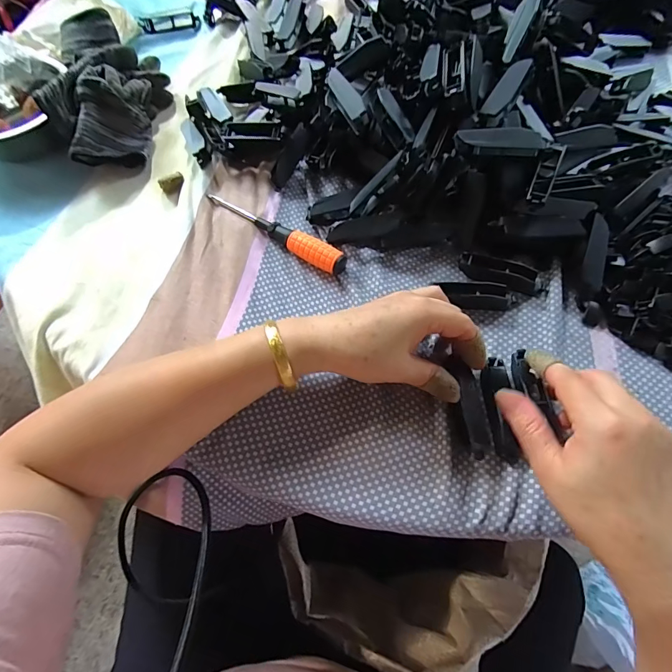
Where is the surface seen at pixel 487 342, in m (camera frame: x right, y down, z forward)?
(0.125, 0.005, 0.321)

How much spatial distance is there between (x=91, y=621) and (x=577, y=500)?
1.905 ft

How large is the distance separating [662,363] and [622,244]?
0.11 m

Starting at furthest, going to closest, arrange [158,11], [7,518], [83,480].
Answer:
1. [158,11]
2. [83,480]
3. [7,518]

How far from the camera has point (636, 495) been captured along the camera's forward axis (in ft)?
0.67

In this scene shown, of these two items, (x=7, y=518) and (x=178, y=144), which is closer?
(x=7, y=518)

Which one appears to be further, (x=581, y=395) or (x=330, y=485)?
(x=330, y=485)

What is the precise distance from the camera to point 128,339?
330 mm

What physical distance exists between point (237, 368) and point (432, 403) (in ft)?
0.49

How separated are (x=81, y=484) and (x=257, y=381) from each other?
12.6cm

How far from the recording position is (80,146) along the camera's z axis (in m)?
0.38

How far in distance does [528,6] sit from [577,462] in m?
0.40

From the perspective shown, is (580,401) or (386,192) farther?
(386,192)

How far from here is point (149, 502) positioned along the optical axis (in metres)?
0.34

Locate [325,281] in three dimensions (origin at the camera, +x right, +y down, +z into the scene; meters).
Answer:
(-0.009, -0.049, 0.349)

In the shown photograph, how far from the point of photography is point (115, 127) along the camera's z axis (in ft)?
1.33

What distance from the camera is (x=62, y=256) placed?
1.197 ft

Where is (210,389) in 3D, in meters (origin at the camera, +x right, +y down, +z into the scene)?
(-0.081, 0.035, 0.252)

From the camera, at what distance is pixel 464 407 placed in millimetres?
286

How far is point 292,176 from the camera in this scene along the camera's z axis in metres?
0.40

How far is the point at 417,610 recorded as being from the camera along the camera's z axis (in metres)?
0.51

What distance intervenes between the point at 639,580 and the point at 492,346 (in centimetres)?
17.0

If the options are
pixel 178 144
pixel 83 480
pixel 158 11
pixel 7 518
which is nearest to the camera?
pixel 7 518
